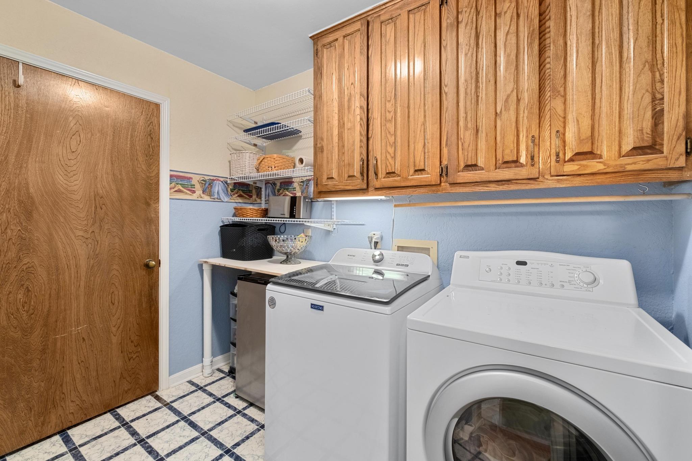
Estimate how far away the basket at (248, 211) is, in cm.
246.0
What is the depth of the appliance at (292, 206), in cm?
214.3
